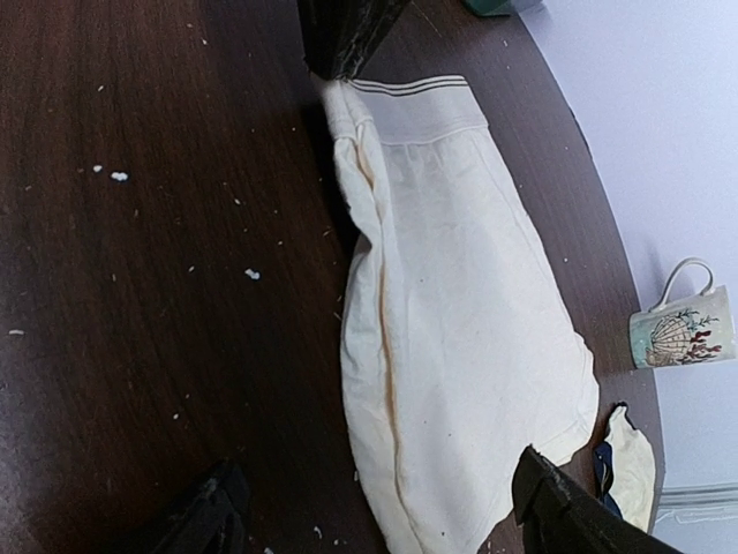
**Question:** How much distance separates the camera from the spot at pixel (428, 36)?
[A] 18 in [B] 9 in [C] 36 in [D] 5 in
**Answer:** [B] 9 in

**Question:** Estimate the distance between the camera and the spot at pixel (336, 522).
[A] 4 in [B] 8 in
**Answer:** [A] 4 in

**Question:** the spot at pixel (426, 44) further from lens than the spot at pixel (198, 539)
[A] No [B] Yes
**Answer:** [B] Yes

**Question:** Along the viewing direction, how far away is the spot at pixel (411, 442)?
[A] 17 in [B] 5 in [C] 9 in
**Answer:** [B] 5 in

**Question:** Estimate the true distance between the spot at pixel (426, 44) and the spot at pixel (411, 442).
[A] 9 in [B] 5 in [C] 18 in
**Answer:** [A] 9 in

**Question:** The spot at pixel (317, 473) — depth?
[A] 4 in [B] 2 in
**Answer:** [A] 4 in

